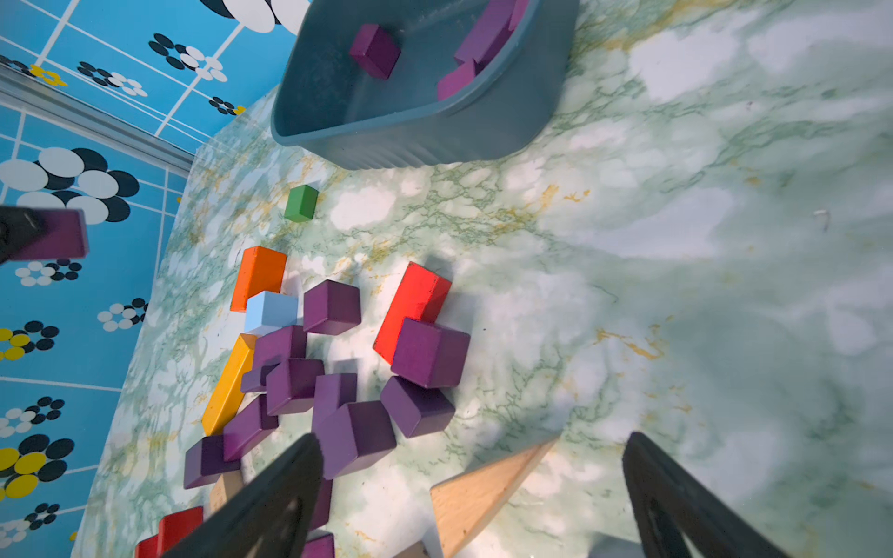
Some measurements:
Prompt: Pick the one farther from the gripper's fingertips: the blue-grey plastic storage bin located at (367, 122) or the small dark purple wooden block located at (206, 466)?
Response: the small dark purple wooden block

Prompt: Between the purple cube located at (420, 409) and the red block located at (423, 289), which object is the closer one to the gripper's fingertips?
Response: the purple cube

